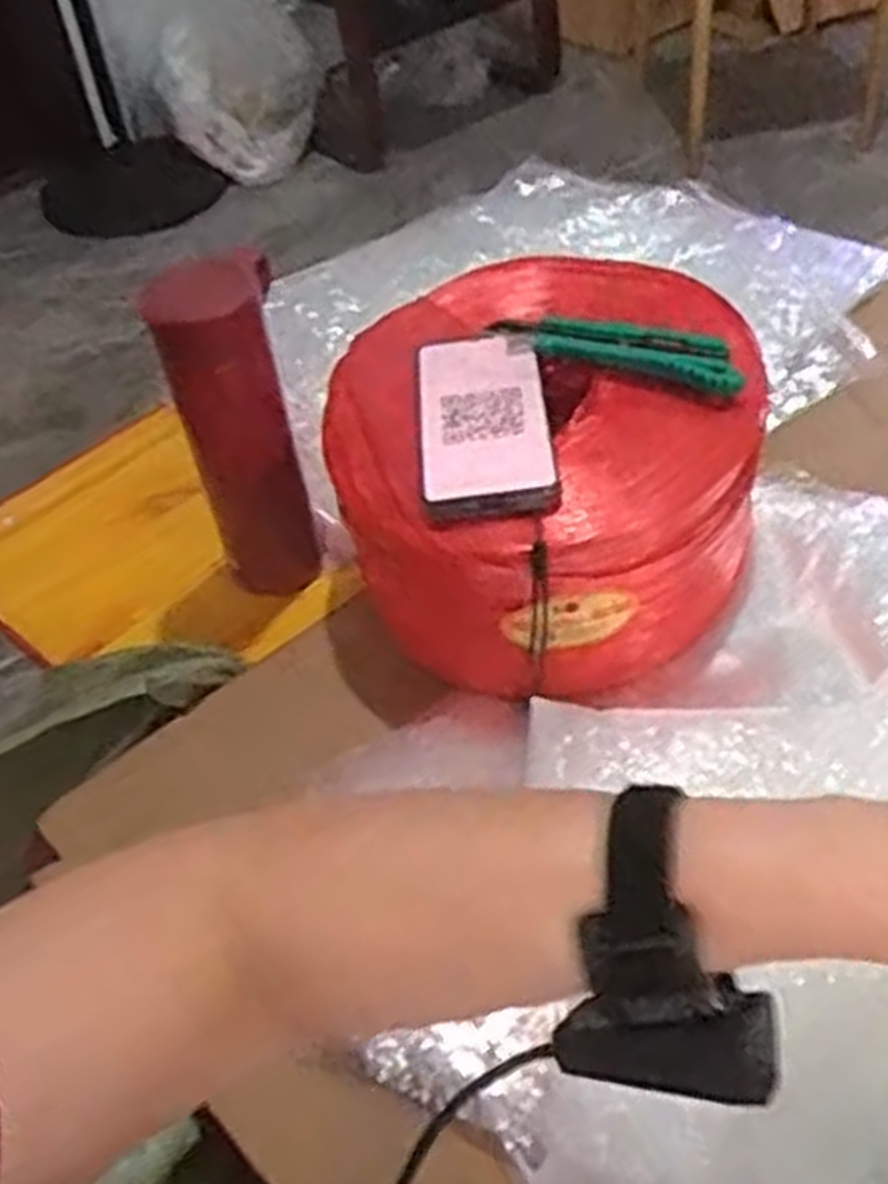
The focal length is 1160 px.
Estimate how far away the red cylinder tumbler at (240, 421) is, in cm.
74.0
